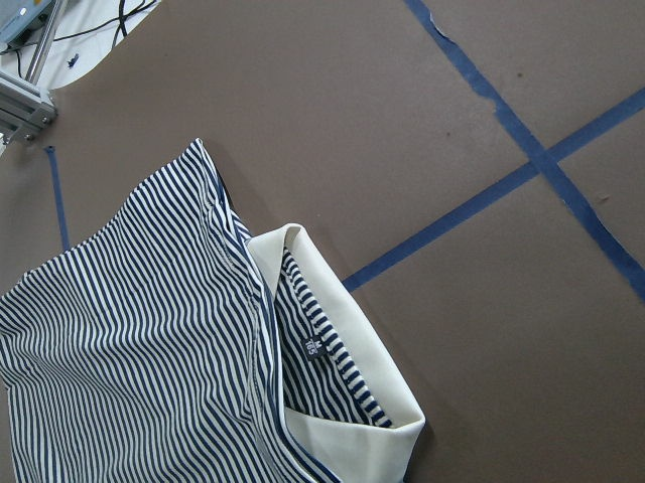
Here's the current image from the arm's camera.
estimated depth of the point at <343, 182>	336 millimeters.
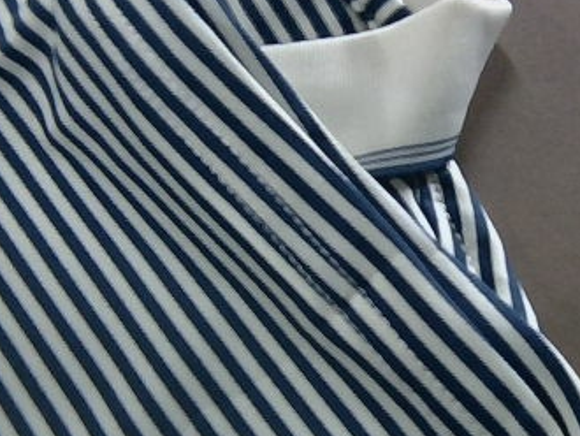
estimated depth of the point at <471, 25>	187 millimeters.
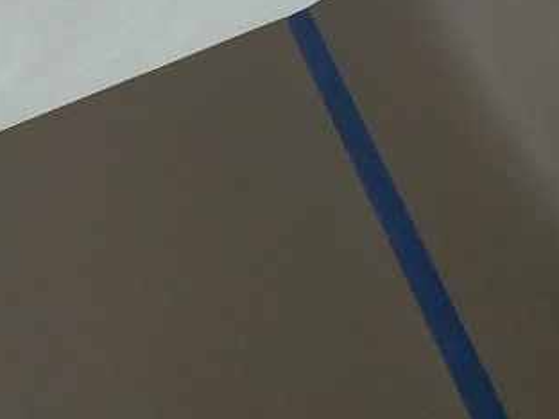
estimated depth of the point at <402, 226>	280 millimeters.
